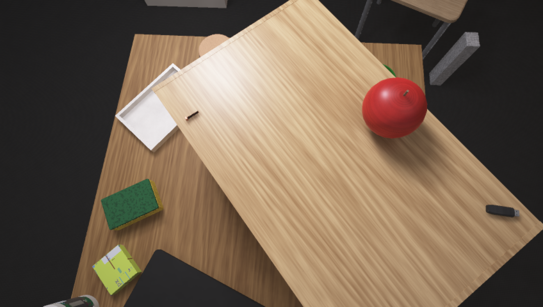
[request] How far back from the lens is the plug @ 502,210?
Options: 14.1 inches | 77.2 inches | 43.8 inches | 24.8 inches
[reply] 14.1 inches
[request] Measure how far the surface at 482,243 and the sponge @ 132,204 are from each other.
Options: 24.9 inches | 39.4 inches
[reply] 24.9 inches
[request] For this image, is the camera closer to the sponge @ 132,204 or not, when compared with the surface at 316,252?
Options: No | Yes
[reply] No
